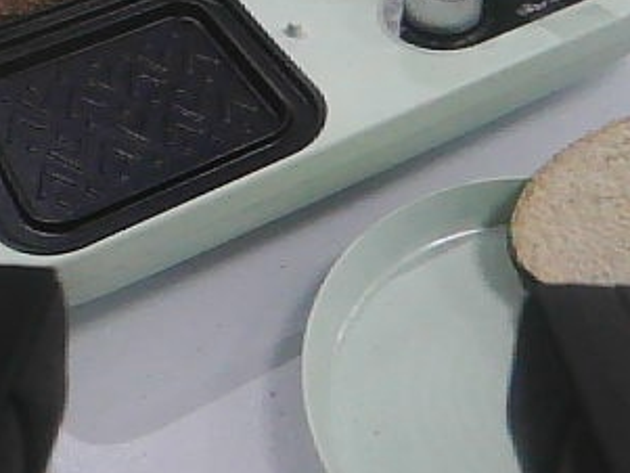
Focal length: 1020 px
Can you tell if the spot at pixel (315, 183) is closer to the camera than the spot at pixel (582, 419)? nope
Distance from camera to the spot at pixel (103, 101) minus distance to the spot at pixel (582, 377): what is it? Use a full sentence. From the camera, the spot at pixel (103, 101) is more distant than the spot at pixel (582, 377) by 325 mm.
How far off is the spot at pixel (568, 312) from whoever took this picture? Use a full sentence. In camera coordinates, the spot at pixel (568, 312) has a depth of 106 mm.
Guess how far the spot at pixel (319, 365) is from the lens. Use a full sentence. Measured from the camera, the spot at pixel (319, 365) is 385 mm away.
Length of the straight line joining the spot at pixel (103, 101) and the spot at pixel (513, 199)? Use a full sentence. From the spot at pixel (103, 101) to the spot at pixel (513, 199) it is 177 mm.
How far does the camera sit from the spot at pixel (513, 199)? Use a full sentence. The spot at pixel (513, 199) appears at a camera distance of 436 mm.
